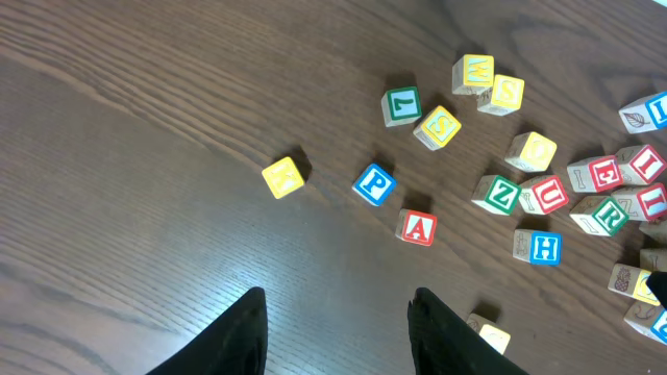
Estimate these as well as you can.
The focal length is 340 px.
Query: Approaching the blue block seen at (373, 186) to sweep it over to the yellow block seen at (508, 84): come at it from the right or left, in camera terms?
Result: left
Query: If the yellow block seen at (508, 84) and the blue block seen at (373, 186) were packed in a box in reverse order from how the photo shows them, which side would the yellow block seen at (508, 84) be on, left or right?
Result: left
